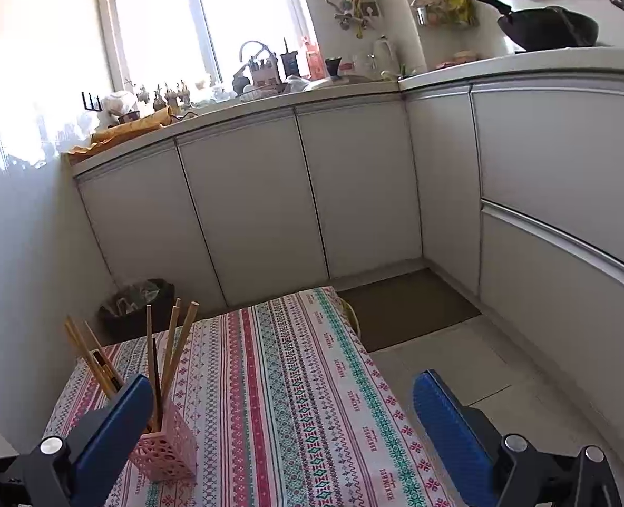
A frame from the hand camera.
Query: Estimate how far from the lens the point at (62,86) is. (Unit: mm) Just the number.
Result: 866
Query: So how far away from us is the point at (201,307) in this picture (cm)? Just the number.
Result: 118.9
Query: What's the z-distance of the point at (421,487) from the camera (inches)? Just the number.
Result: 10.6
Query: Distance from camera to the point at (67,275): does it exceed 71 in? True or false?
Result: false
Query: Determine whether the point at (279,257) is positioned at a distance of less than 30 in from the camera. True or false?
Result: false
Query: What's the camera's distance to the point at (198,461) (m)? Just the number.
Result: 0.348
